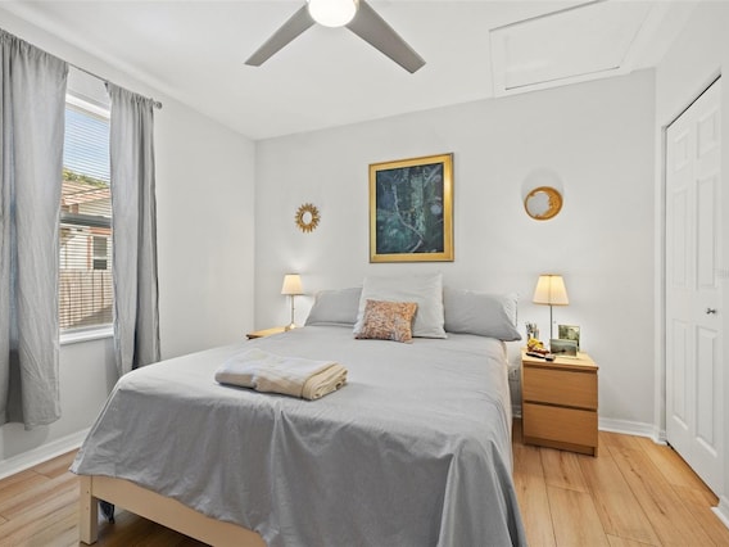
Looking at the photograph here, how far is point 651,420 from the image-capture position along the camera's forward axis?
8.87 feet

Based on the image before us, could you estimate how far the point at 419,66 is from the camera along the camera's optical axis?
2044 mm

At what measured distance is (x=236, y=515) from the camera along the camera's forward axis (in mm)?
1253

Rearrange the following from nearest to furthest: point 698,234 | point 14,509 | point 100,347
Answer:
point 14,509 → point 698,234 → point 100,347

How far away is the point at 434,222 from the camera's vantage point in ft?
10.9

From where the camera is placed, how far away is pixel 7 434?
206 centimetres

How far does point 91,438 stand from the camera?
1.54 m

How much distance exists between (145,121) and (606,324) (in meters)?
3.80

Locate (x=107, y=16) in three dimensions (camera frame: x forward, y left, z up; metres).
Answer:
(2.13, 1.52, 1.52)

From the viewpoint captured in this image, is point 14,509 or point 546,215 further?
point 546,215

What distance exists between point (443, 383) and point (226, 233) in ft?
9.54

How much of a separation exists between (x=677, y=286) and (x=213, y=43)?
11.1 ft

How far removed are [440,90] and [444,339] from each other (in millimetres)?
1999

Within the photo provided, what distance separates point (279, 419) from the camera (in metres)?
1.25

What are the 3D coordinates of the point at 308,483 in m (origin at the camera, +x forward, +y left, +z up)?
(1.16, 0.18, -0.66)

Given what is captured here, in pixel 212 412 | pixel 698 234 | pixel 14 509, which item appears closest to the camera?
pixel 212 412

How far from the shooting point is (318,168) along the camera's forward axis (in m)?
3.82

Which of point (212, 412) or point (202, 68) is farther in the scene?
point (202, 68)

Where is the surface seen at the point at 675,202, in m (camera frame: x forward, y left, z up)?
(2.46, -2.00, 0.46)

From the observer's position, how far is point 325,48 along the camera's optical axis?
8.02ft

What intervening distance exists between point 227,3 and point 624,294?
323 centimetres

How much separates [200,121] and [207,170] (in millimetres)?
443

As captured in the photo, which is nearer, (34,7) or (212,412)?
(212,412)
